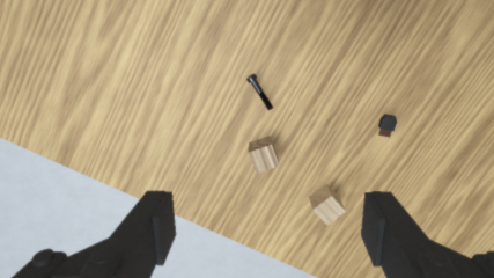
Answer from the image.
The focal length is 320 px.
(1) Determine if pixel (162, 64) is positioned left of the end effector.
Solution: Yes
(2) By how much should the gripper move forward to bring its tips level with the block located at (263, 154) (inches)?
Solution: ~9.2 inches
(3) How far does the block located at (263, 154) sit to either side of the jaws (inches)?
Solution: Left by 0.2 inches
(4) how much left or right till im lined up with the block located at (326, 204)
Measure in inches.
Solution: Right by 2.8 inches
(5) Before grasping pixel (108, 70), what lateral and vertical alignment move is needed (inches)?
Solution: Left by 7.3 inches, up by 0.2 inches
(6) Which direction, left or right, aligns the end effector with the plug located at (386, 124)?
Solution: Right
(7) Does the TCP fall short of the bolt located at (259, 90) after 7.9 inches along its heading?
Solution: Yes
